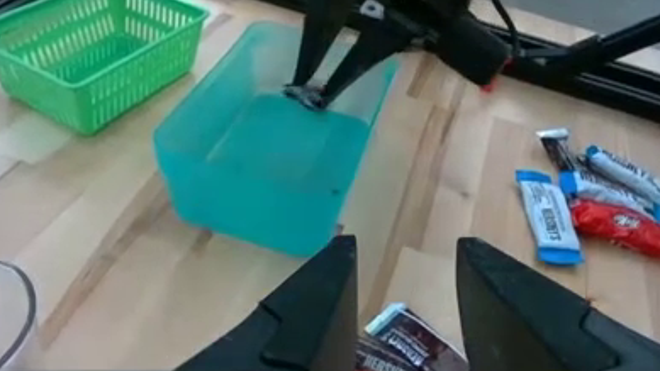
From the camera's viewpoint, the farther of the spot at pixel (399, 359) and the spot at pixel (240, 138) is the spot at pixel (240, 138).
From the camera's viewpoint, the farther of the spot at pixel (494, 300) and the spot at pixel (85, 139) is the spot at pixel (85, 139).
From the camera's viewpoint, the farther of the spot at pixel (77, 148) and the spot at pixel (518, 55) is the spot at pixel (518, 55).
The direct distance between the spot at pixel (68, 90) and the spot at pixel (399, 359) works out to 281 mm.
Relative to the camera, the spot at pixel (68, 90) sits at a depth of 382 mm.
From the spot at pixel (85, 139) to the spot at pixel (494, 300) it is 403 mm.
